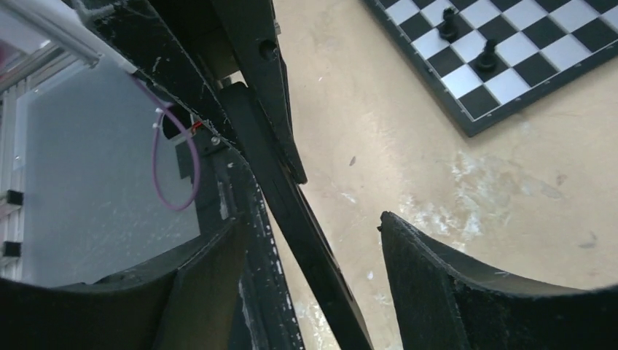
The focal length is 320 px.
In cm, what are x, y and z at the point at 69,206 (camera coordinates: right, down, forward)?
(-46.4, 5.2, 59.1)

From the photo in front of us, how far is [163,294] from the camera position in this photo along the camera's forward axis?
0.223 ft

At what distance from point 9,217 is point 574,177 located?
37.77 inches

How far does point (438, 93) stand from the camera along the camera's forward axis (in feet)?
1.305

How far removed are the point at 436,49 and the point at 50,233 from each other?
2.404 feet

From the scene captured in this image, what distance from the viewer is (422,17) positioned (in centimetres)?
43.2

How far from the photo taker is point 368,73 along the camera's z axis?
0.461 meters

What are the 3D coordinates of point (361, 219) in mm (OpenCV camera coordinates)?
(60, 52, 406)

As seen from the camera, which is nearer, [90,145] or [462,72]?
[462,72]

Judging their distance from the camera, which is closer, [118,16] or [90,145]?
[118,16]

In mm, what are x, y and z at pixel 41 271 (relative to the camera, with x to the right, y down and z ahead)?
(-497, 167, 568)

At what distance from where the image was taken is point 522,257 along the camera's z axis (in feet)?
1.105

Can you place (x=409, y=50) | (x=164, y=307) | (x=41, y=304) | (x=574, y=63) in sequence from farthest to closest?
(x=409, y=50) → (x=574, y=63) → (x=164, y=307) → (x=41, y=304)

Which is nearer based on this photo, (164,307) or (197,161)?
(164,307)

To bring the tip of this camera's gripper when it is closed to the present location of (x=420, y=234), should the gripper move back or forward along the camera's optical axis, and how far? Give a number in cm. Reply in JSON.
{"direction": "back", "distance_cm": 3.9}

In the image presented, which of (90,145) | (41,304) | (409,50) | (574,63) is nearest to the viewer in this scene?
(41,304)

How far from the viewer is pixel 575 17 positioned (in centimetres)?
36.4

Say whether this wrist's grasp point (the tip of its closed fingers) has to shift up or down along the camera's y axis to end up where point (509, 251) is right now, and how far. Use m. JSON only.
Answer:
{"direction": "down", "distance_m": 0.052}

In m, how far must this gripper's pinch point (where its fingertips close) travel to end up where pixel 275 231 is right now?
0.303

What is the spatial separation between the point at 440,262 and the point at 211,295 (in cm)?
6.9

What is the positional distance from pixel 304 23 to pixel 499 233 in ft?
1.411

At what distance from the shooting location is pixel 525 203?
34.9 centimetres

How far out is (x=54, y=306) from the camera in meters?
0.044

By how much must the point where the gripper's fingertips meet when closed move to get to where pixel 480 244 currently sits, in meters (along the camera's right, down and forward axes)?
(0.188, 0.047, 0.205)

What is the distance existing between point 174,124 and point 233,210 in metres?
0.203

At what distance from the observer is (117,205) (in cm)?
55.0

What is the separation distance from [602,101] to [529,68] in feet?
0.276
